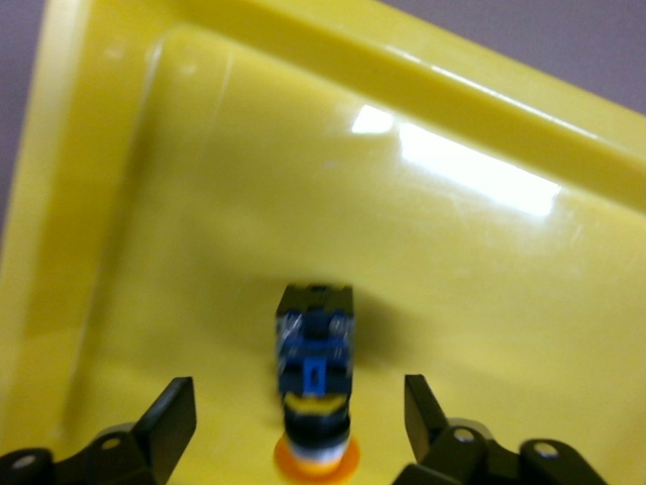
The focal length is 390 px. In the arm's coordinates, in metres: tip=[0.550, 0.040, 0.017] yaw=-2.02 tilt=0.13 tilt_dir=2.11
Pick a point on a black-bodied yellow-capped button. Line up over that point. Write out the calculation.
Black-bodied yellow-capped button: pixel (315, 389)
Where the gripper would land: (299, 386)
Error right in the image ≈ 0.008 m
Error up in the image ≈ 0.008 m
Image right, in the arm's axes = (cos(yaw), sin(yaw)) = (cos(-2.02), sin(-2.02)) = (-0.434, -0.901)
Image up, in the arm's axes = (-sin(yaw), cos(yaw)) = (0.901, -0.434)
Move = error right · image right + error up · image up = 0.008 · (-0.434, -0.901) + 0.008 · (0.901, -0.434) = (0.004, -0.011) m
Target = tip + move = (0.550, 0.040) + (0.004, -0.011) = (0.554, 0.029) m
Distance to move = √(0.004² + (-0.011)²) = 0.012 m
Already lined up (within 0.02 m)? 0.012 < 0.02, so yes
